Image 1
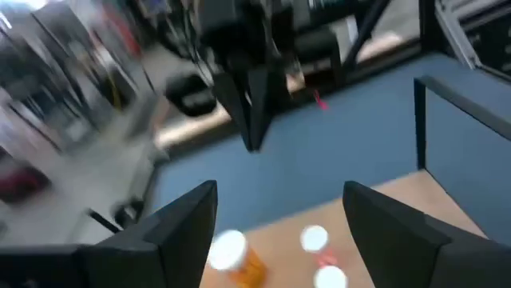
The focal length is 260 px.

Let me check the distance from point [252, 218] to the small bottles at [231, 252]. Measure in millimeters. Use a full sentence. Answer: distance from point [252, 218] to the small bottles at [231, 252] is roughly 163 millimeters
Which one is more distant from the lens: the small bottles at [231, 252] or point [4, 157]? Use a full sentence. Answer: Out of the small bottles at [231, 252] and point [4, 157], the one further from the camera is point [4, 157].
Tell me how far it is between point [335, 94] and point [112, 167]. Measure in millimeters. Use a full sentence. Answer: As the crow flies, point [335, 94] to point [112, 167] is 2671 millimeters.
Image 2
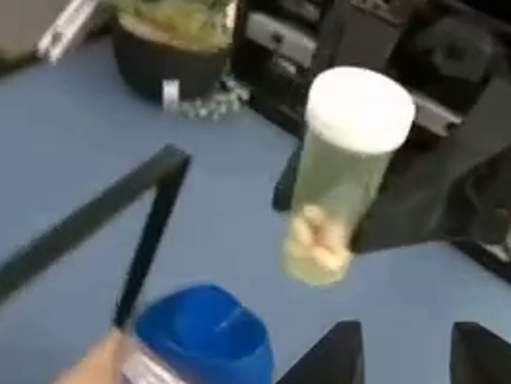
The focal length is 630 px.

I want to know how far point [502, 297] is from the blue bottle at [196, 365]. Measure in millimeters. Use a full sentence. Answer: The direct distance between point [502, 297] and the blue bottle at [196, 365] works out to 404 millimeters.
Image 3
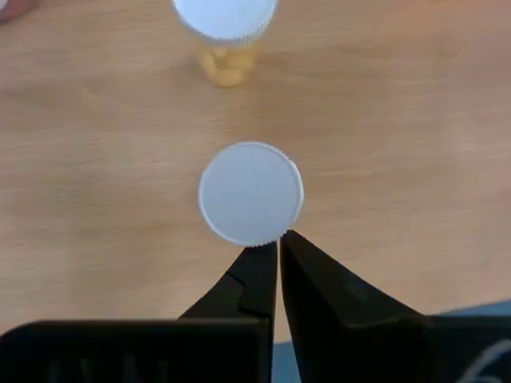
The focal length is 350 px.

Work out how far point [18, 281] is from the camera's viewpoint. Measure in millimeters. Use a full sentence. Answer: The camera sees point [18, 281] at a depth of 143 millimeters.
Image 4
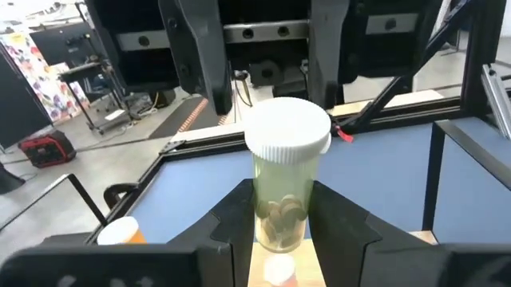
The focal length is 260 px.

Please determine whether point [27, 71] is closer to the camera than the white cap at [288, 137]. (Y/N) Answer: N.
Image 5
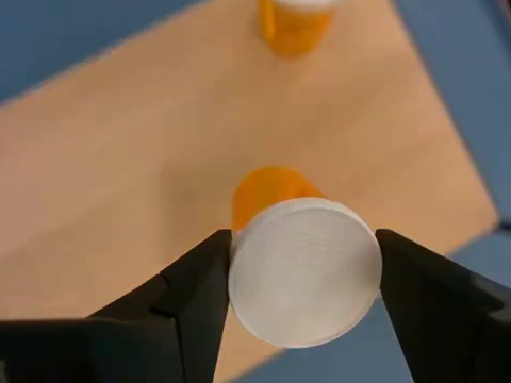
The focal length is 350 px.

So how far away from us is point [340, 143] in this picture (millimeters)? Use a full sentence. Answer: In this image, the depth of point [340, 143] is roughly 196 millimeters.
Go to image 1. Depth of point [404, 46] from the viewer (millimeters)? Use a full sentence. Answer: Point [404, 46] lies at roughly 604 millimeters from the camera.
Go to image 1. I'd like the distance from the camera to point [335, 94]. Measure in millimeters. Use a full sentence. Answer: The camera's distance to point [335, 94] comes out to 599 millimeters.
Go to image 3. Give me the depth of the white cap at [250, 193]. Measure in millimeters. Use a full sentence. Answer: Measured from the camera, the white cap at [250, 193] is 85 millimeters away.
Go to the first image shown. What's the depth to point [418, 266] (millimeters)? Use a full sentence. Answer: The camera is separated from point [418, 266] by 64 millimeters.
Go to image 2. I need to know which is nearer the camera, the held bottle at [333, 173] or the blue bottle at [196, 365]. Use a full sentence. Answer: In the depth comparison of the held bottle at [333, 173] and the blue bottle at [196, 365], the closer one is the held bottle.
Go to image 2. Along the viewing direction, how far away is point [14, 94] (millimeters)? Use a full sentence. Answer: Relative to the camera, point [14, 94] sits at a depth of 543 millimeters.
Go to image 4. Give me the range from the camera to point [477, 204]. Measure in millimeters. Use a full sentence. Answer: Point [477, 204] sits 344 millimeters from the camera.
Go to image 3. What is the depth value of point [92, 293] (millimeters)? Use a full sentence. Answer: Along the camera's viewing axis, point [92, 293] is 146 millimeters out.
